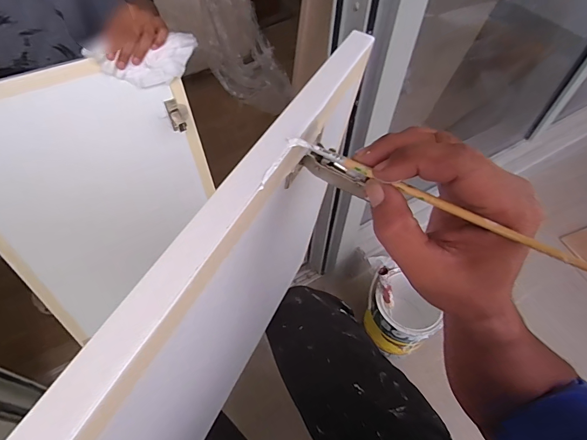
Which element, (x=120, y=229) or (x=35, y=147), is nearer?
(x=35, y=147)

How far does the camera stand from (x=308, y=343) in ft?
1.916

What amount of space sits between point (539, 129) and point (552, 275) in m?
0.463

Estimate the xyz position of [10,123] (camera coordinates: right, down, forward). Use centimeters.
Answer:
(-47.6, -16.3, 61.0)

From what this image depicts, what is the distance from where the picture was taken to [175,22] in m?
1.343

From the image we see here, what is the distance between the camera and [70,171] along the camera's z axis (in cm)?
70.8

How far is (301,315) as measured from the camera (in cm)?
61.0

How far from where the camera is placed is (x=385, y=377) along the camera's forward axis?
0.559m

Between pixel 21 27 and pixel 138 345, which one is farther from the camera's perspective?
pixel 21 27

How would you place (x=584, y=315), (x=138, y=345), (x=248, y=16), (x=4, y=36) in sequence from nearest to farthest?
1. (x=138, y=345)
2. (x=4, y=36)
3. (x=584, y=315)
4. (x=248, y=16)

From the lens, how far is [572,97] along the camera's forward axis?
109.4 centimetres

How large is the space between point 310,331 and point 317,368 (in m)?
0.055

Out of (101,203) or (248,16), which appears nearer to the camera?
(101,203)

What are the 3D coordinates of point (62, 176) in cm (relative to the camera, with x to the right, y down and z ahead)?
(-44.9, -8.5, 70.5)

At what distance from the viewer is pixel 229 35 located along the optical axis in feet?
4.708

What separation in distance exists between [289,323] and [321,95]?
42.3 cm

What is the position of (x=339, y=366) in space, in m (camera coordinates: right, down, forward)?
(0.068, 0.221, 0.559)

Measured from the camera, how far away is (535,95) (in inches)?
46.00

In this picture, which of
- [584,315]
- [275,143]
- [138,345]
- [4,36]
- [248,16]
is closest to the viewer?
[138,345]

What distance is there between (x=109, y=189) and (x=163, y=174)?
112 mm

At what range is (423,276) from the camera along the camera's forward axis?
215 mm

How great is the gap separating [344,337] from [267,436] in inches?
9.58

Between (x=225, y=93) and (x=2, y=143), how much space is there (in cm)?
104.4
